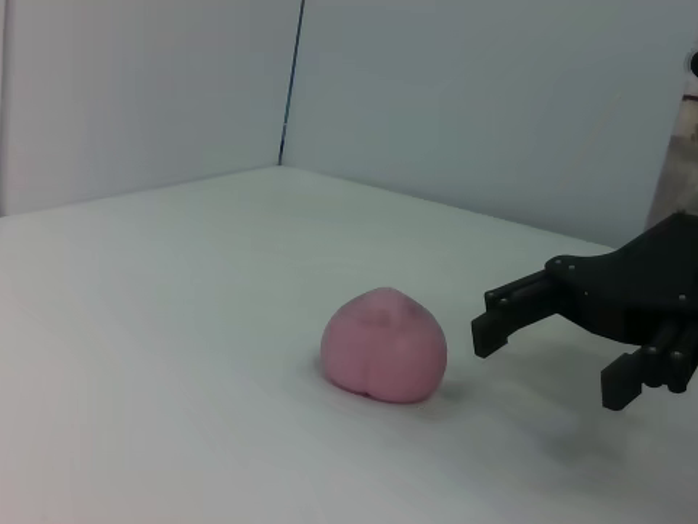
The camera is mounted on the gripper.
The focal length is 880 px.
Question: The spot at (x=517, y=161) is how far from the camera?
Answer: 78.7 cm.

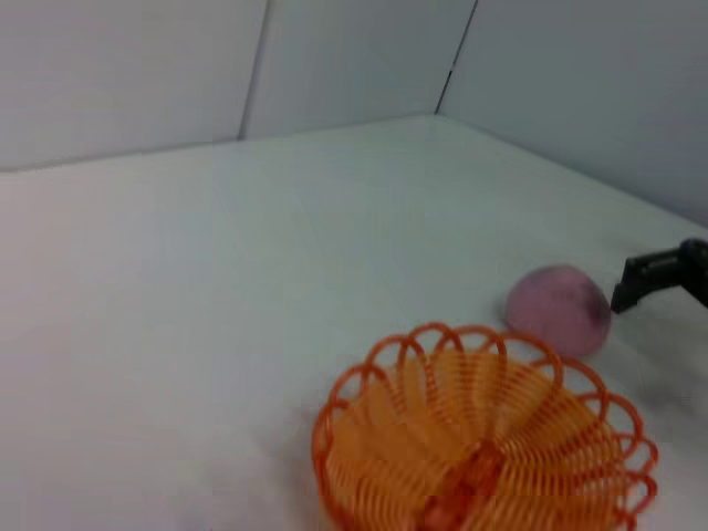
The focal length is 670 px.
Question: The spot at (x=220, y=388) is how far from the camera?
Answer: 30.0 cm.

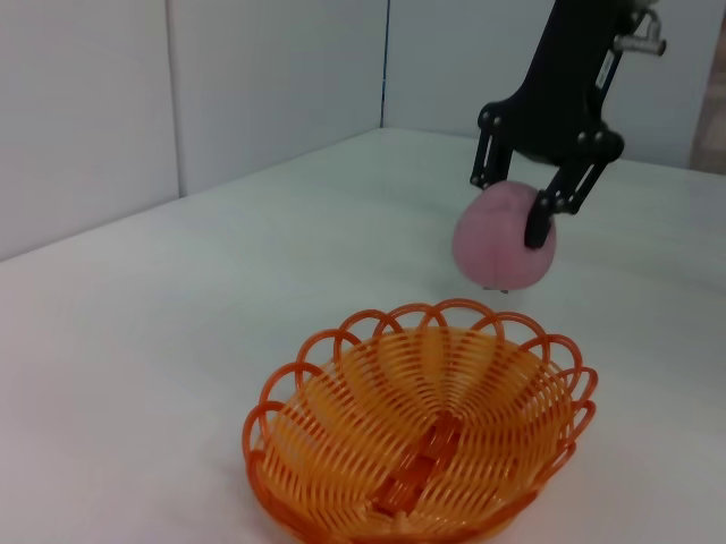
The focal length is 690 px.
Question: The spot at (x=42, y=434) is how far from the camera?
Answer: 30.5 cm.

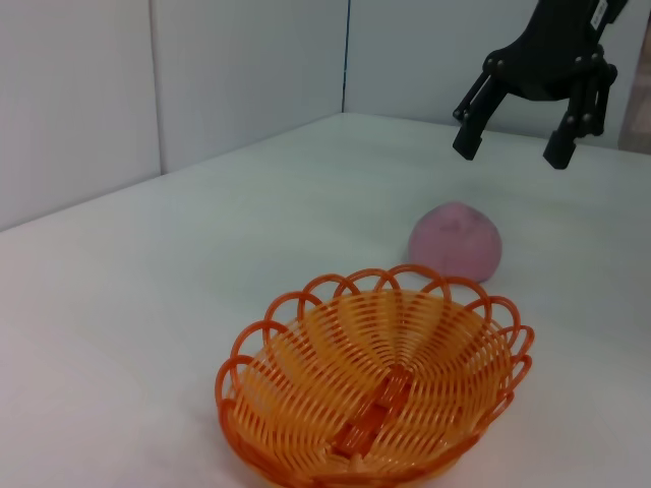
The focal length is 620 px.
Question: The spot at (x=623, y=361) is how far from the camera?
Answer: 33.5 cm.

